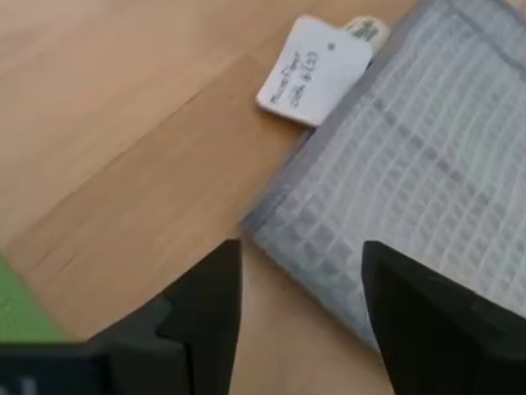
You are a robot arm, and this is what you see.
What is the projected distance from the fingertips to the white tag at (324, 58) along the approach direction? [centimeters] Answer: around 9 cm
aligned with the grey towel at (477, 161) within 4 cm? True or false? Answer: false
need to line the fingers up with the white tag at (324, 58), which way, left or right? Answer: right
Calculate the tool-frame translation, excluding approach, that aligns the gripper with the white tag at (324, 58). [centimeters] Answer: right by 2 cm / up by 5 cm
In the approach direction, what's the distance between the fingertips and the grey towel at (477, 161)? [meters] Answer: around 0.08 m
